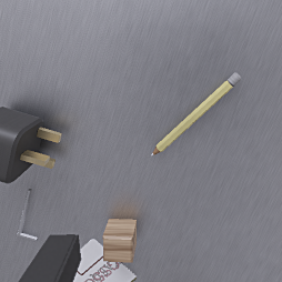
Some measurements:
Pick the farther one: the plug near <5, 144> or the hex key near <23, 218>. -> the hex key
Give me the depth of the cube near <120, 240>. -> 232 mm
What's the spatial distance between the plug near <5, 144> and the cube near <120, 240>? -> 109 mm
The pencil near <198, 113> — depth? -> 203 mm
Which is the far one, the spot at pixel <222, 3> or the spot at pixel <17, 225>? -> the spot at pixel <17, 225>
